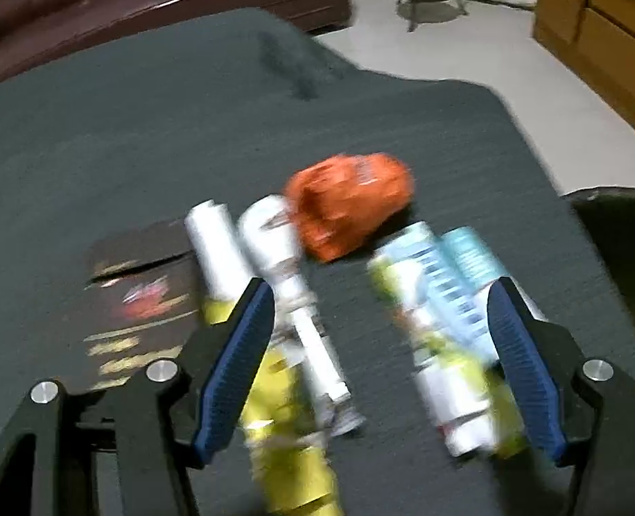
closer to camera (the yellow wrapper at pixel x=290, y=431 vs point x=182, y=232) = The yellow wrapper at pixel x=290, y=431.
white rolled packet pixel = x=215, y=252
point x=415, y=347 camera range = 17.0 cm.
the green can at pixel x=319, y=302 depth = Can't see any green can.
